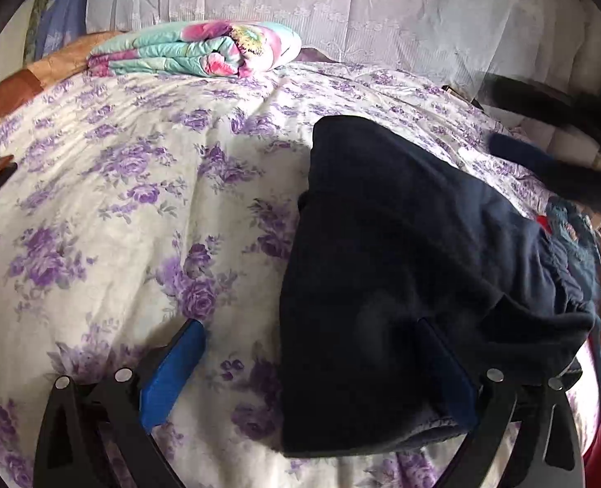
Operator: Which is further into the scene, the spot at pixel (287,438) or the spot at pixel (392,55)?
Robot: The spot at pixel (392,55)
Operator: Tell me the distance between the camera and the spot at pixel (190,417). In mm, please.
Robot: 74 millimetres
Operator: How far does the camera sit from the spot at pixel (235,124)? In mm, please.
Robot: 241 millimetres
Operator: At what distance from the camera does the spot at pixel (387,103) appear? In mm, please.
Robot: 554 millimetres
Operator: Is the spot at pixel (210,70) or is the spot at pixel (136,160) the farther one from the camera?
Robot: The spot at pixel (210,70)
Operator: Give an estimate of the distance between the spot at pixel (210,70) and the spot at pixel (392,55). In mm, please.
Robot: 569 millimetres
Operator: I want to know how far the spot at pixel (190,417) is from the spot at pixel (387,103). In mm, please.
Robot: 696 millimetres
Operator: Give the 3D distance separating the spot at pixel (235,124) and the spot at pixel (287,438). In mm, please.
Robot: 267 millimetres
